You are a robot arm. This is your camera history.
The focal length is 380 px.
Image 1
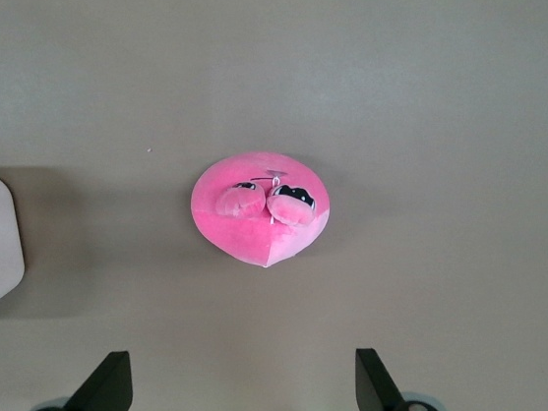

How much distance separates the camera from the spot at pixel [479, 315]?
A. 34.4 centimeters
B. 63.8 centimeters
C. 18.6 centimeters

B

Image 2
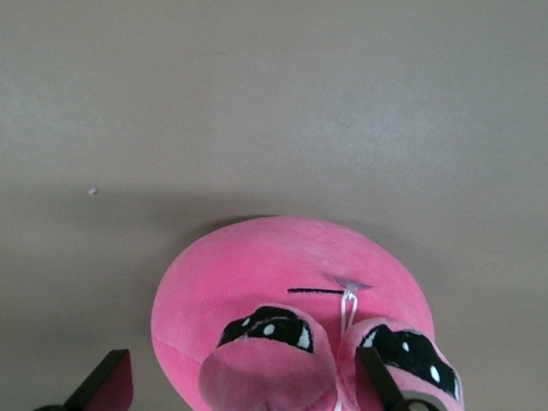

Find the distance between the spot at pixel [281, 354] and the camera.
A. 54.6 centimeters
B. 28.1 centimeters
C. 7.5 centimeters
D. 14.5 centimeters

D

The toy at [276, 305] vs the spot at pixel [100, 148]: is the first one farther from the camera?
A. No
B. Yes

A

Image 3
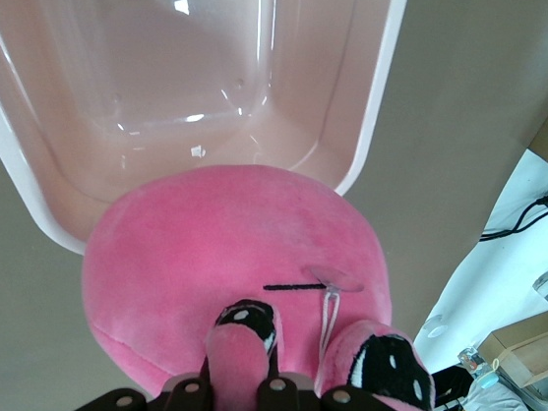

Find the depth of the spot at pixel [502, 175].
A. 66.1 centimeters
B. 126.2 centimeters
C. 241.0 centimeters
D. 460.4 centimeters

A

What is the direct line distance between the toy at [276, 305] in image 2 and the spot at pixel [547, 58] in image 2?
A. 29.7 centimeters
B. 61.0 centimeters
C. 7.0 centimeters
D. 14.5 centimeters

A

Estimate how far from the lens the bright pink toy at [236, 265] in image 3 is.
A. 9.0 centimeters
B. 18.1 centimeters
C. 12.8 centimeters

B

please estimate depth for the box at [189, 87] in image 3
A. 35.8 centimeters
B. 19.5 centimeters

A

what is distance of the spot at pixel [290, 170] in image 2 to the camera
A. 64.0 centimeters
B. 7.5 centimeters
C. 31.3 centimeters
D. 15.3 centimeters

C

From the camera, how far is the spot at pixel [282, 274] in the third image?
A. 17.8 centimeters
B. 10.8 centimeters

A

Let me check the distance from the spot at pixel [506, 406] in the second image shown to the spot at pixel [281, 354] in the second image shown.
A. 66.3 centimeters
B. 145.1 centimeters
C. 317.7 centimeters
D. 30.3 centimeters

D

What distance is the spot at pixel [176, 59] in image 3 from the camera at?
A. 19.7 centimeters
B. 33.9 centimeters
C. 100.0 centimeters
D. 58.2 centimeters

B

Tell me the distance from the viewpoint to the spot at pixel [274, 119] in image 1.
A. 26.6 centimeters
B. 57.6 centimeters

B

